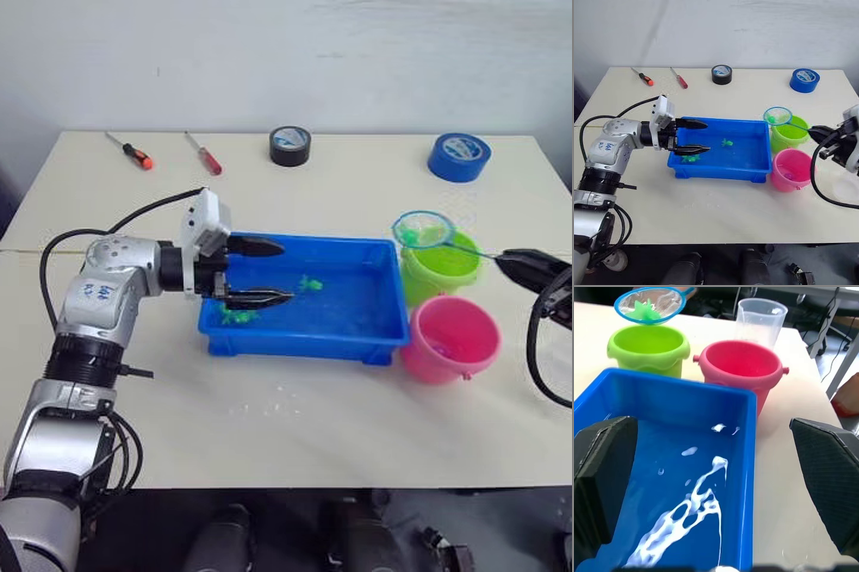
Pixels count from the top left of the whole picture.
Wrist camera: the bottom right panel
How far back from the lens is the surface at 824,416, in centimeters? 41.6 centimeters
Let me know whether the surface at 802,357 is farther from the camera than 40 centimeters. yes
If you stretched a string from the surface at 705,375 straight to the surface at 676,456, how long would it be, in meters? 0.118 meters
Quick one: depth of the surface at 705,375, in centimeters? 32.1 centimeters
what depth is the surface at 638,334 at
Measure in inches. 14.5 inches
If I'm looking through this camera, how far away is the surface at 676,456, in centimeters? 29.2 centimeters
